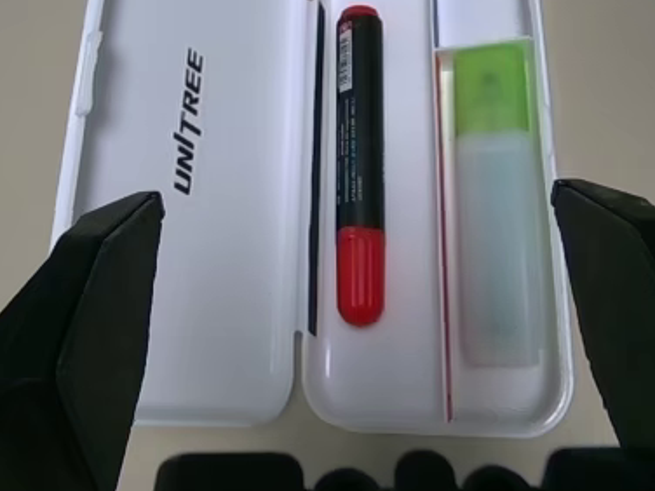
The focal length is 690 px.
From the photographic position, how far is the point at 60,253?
3.69 inches

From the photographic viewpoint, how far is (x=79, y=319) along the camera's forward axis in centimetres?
8.5

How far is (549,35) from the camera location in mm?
254

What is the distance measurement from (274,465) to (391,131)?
0.204 m

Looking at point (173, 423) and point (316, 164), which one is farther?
point (316, 164)

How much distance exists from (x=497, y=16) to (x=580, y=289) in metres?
0.178

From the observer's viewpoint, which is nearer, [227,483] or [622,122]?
[227,483]

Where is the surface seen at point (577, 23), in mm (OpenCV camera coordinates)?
(93, -83, 252)

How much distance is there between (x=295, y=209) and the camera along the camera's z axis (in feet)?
0.829

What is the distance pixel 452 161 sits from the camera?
25.0 centimetres

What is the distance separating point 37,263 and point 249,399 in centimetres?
12.4

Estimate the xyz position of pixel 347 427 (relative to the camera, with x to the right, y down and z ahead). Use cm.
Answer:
(0.7, 6.1, 23.8)

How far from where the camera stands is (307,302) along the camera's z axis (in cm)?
24.4

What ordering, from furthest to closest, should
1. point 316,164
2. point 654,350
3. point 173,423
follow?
1. point 316,164
2. point 173,423
3. point 654,350

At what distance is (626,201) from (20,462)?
0.293 feet

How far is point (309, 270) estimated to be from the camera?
0.247m

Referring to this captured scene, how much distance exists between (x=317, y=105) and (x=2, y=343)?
0.201m

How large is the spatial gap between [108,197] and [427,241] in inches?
4.32

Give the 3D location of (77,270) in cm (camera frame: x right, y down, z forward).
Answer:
(-3.3, 0.3, 9.1)

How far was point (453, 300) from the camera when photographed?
0.780ft

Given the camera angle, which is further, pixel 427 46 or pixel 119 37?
pixel 427 46

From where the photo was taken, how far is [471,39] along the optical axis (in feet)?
0.855

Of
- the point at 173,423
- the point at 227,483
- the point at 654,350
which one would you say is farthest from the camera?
the point at 173,423
